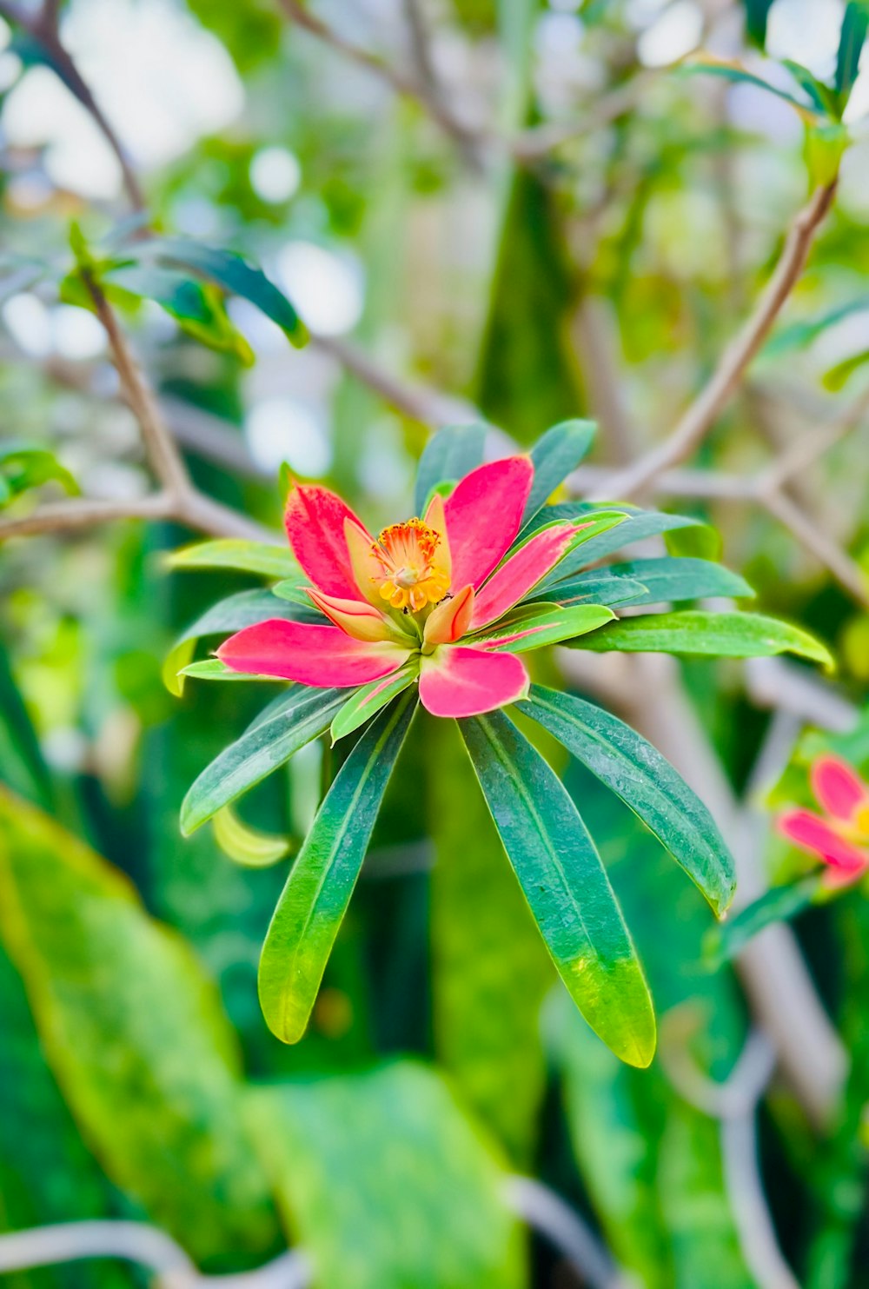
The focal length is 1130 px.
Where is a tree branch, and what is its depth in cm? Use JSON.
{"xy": [730, 359], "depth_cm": 34.4}
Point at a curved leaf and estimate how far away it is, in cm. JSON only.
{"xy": [565, 885], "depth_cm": 21.9}
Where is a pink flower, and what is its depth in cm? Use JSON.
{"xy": [413, 595], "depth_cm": 25.1}
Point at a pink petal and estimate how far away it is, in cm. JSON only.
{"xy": [309, 654], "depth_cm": 23.4}
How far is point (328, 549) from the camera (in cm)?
24.8
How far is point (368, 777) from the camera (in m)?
0.234
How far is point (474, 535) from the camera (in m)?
0.250
